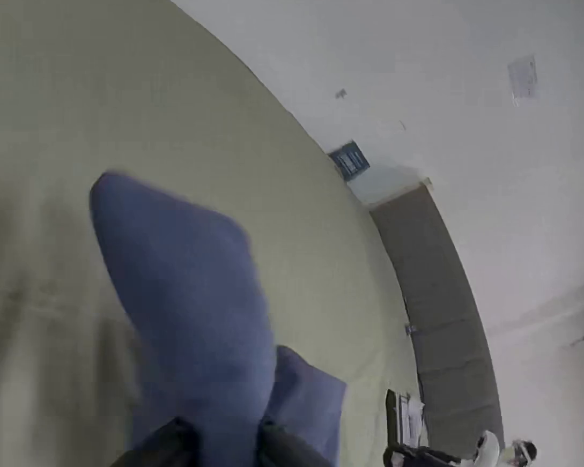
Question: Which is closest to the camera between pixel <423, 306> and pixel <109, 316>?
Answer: Pixel <109, 316>.

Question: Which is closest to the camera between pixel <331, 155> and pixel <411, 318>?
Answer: Pixel <411, 318>.

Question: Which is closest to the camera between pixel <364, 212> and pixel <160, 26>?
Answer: Pixel <160, 26>.

